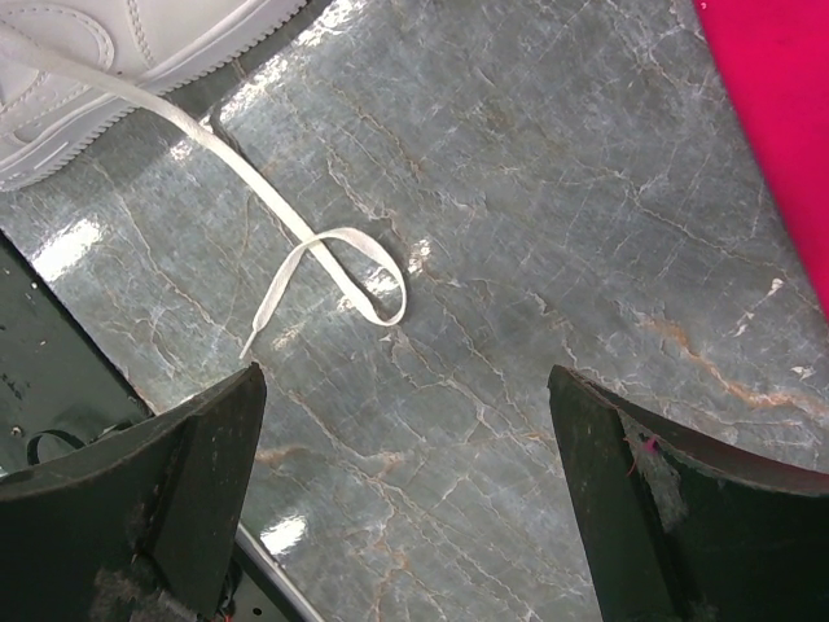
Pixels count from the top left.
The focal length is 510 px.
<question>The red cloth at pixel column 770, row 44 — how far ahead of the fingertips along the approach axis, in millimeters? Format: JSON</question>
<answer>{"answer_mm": 126}</answer>
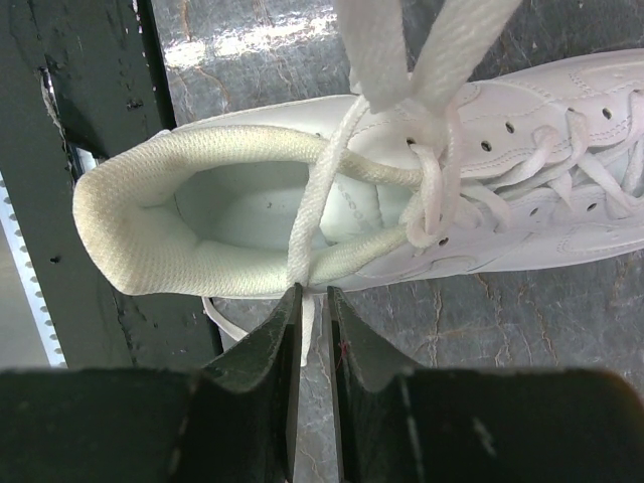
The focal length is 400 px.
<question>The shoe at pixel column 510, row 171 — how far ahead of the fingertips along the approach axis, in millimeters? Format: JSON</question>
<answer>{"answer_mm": 16}</answer>
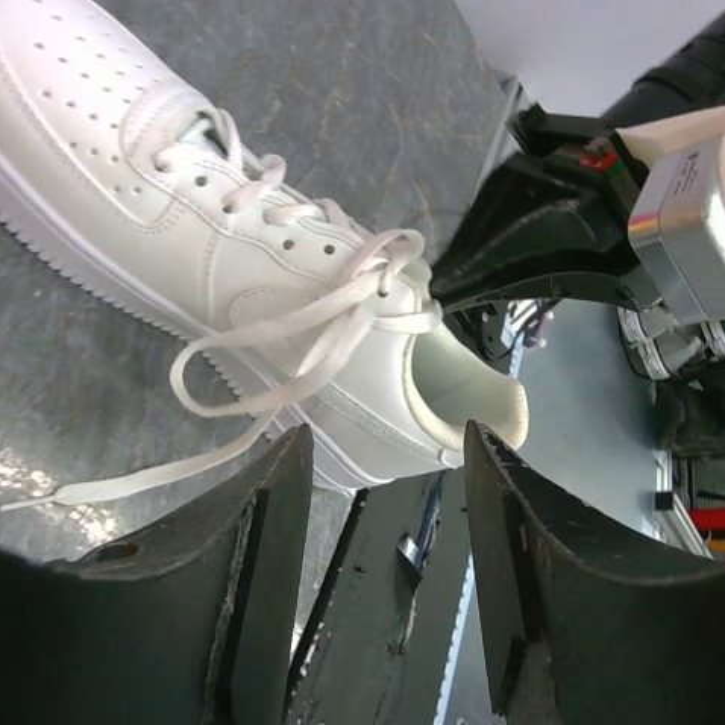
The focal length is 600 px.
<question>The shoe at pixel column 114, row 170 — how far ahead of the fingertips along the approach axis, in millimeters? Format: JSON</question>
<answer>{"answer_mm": 103}</answer>
